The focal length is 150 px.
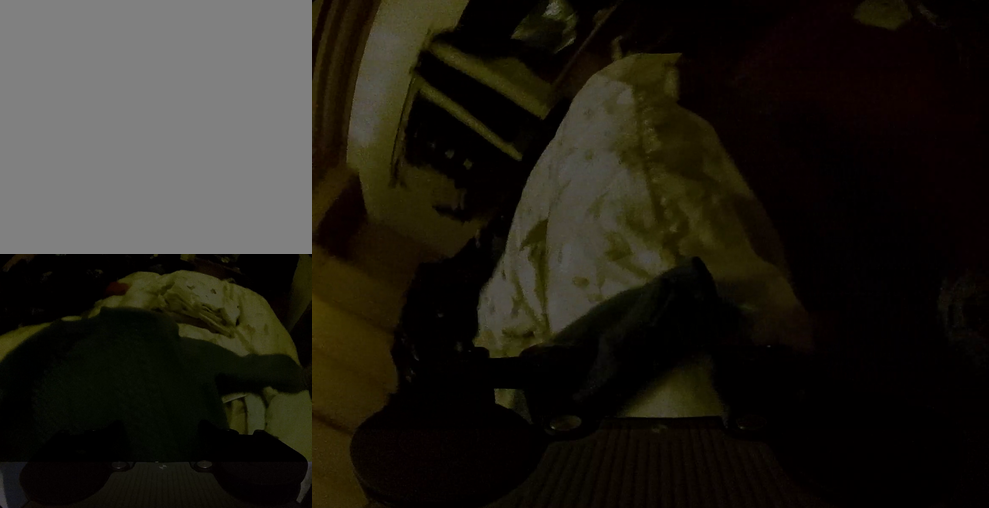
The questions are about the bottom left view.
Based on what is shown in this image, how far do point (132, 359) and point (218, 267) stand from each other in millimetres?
1505

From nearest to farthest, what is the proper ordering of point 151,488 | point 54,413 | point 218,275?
point 151,488 < point 54,413 < point 218,275

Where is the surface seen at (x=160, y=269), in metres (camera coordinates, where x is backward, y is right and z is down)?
(-0.535, -0.004, -0.556)

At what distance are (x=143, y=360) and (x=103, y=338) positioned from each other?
0.074m

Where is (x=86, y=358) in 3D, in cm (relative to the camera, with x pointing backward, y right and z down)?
(-17.8, -10.2, -3.7)

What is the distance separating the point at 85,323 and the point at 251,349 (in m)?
0.335

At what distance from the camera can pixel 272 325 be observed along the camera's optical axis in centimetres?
29.1

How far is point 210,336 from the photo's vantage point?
0.905 feet

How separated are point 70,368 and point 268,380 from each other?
0.271 metres

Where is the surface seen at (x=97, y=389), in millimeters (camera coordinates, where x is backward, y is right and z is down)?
(-160, -74, 4)

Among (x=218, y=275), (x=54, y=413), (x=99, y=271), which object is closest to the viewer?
(x=54, y=413)

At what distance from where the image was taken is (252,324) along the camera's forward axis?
310 millimetres

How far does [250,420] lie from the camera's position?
0.518 ft

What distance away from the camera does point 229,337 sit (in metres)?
0.310

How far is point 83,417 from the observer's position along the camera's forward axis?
0.467ft

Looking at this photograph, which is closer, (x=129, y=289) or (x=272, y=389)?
(x=272, y=389)

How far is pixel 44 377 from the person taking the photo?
0.151m

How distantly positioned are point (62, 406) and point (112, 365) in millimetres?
82

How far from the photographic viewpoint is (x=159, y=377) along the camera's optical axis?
17.2cm

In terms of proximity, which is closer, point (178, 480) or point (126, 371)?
point (178, 480)

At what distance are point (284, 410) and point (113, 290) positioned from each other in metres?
0.551

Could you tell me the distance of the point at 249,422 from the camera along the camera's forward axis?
0.514ft

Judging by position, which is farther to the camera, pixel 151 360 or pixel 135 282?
pixel 135 282
